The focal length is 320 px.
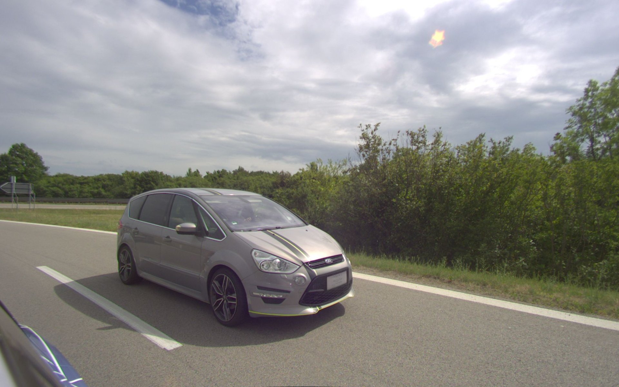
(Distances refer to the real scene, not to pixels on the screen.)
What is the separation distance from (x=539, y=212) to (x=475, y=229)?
2.26 m

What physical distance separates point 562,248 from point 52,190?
270 ft

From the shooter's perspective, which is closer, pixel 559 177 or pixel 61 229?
pixel 559 177

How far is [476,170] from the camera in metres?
10.4

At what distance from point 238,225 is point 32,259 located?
258 inches

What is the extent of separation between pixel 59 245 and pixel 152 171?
64587 mm

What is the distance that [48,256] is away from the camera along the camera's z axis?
27.4 feet

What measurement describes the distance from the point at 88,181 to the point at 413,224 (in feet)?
252

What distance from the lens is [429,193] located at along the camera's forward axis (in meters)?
11.5

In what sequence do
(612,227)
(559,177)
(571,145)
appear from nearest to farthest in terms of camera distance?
1. (612,227)
2. (559,177)
3. (571,145)

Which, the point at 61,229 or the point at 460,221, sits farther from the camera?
the point at 61,229

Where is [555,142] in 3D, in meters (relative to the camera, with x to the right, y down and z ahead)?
(12.26, -2.37, 15.72)

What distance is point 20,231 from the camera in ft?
48.5

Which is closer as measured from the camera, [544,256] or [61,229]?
[544,256]

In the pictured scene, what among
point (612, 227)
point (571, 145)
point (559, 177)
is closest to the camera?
point (612, 227)

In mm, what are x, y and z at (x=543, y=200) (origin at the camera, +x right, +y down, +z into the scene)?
(6902, 218, 9300)

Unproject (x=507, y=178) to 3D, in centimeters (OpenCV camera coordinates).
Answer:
(607, -42, 962)

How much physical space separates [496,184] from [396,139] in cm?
355

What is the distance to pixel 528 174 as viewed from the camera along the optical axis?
962cm

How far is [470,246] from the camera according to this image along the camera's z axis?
10.0 meters

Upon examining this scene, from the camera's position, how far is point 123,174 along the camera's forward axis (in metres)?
71.6

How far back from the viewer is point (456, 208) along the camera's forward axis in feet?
35.7

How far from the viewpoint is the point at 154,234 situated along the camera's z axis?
15.8 feet
